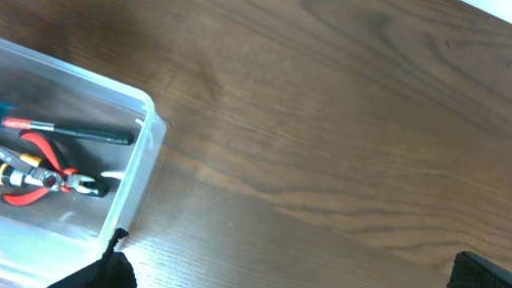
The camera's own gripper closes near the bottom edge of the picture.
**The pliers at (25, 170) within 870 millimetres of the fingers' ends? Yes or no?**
yes

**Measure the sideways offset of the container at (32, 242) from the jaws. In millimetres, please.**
left by 288 millimetres

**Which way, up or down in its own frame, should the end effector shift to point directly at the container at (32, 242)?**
down

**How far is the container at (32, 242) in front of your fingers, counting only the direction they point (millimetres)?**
220 millimetres

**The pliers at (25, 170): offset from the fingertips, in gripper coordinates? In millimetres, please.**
left by 277 millimetres, down by 83 millimetres, forward by 233 millimetres

